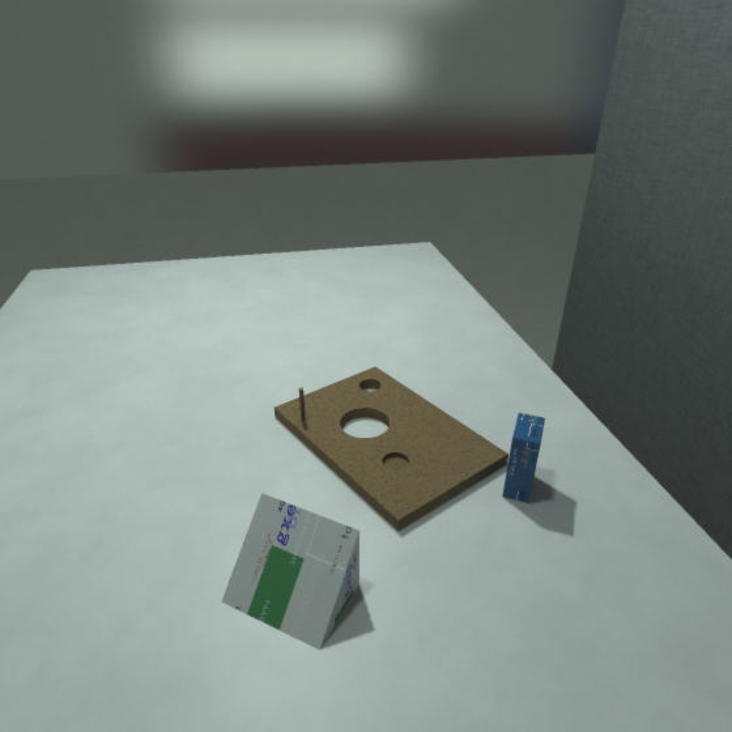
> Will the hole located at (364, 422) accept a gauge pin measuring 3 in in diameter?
No.
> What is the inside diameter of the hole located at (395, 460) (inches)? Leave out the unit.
1
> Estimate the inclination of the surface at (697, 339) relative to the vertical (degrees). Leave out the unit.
0
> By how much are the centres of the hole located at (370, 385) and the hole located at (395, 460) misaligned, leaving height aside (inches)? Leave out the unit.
5
